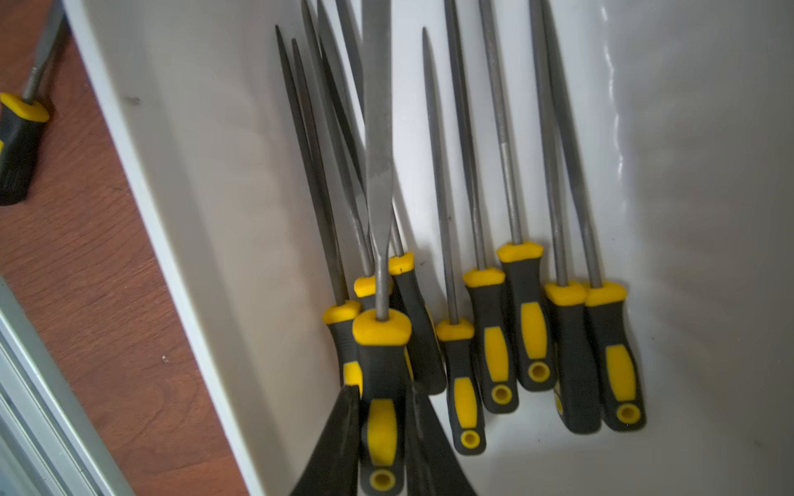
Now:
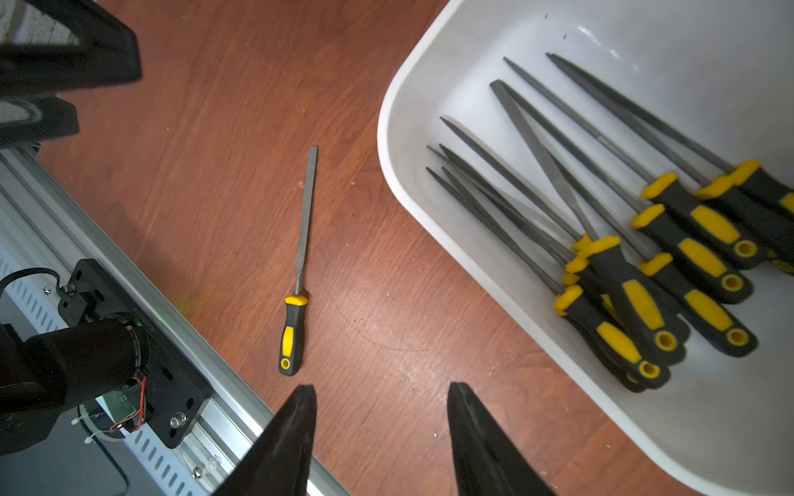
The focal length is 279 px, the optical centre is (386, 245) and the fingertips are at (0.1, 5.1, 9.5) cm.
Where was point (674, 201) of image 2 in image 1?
[518, 280]
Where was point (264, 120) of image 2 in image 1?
out of view
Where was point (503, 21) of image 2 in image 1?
out of view
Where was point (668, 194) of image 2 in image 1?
[519, 269]
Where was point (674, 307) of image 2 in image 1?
[435, 383]
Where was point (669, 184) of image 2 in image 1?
[530, 257]
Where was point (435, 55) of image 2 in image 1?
out of view
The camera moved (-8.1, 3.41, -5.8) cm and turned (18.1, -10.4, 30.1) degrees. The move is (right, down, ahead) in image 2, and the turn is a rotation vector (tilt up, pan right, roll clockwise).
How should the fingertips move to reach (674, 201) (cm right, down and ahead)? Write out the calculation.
Match in image 1: (518, 280)
Lens distortion: small
Without the rotation = (518, 280) rotated by (-18.1, 10.4, -30.1) degrees = (619, 280)
Disparity in y = 280 − 201 = 79 px
Pixels from centre = 280 − 245 = 35 px
Depth = (focal length × move down − pixels from centre × move ahead) ÷ disparity = (279 × 3.41 − 35 × (-5.8)) ÷ 79 = (951.39 − (-203)) ÷ 79 = 1154.39 ÷ 79 = 14.6 cm
Right of the camera ≈ 15.2 cm
Down from the camera ≈ -2.2 cm
Offset = (right, down, depth) − fingertips = (15.2, -2.2, 14.6) − (0.1, 5.1, 9.5) = (15.1, -7.3, 5.1) cm
If I closed now, would that point be between the fingertips? no
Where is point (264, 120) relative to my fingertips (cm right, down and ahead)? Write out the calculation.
Match in image 1: out of view, so can't triangulate
Depth ≈ 23.4 cm
Right of the camera ≈ -10.2 cm
Down from the camera ≈ -9.7 cm
Offset = (right, down, depth) − fingertips = (-10.2, -9.7, 23.4) − (0.1, 5.1, 9.5) = (-10.3, -14.8, 13.9) cm
If I closed now, would that point be between the fingertips? no
